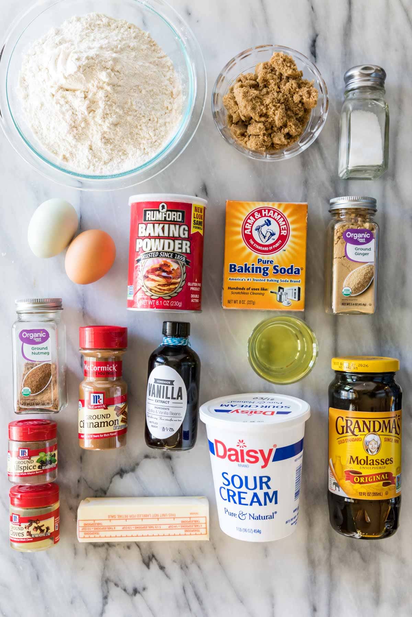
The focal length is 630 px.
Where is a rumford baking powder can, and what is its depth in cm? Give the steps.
Position in the image: (166, 252)
Opposite edges: (163, 310), (168, 194)
Apparent span = sqrt((168 - 163)**2 + (310 - 194)**2) = 116 px
Physical span ~ 10.0 cm
Distance from the camera = focal length * physical span / apparent span = 630 * 10.0 / 116 = 54.3 cm
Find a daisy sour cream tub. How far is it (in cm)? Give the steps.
Position in the image: (257, 462)
Opposite edges: (253, 393), (259, 541)
Apparent span = sqrt((259 - 253)**2 + (541 - 393)**2) = 148 px
Physical span ~ 12.5 cm
Distance from the camera = focal length * physical span / apparent span = 630 * 12.5 / 148 = 53.2 cm
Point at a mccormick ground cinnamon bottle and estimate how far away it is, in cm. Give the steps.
Position in the image: (103, 388)
Opposite edges: (102, 449), (103, 326)
Apparent span = sqrt((103 - 102)**2 + (449 - 326)**2) = 123 px
Physical span ~ 10.9 cm
Distance from the camera = focal length * physical span / apparent span = 630 * 10.9 / 123 = 55.8 cm
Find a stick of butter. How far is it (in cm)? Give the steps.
Position in the image: (142, 519)
Opposite edges: (77, 520), (208, 518)
Apparent span = sqrt((208 - 77)**2 + (520 - 518)**2) = 131 px
Physical span ~ 12.0 cm
Distance from the camera = focal length * physical span / apparent span = 630 * 12.0 / 131 = 57.7 cm
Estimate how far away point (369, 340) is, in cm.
60.5
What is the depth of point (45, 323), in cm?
57.2
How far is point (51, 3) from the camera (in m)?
0.586
